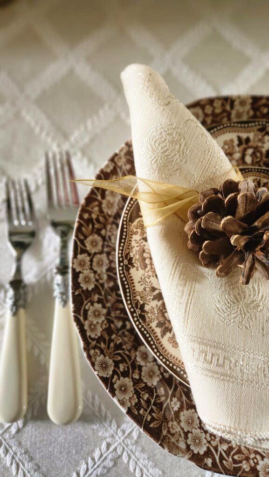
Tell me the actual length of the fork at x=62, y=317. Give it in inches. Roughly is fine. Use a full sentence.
The object referred to as the fork at x=62, y=317 is roughly 8 inches long.

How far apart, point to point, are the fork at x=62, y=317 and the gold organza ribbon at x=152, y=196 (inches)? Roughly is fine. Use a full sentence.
The distance separating the fork at x=62, y=317 and the gold organza ribbon at x=152, y=196 is roughly 5 inches.

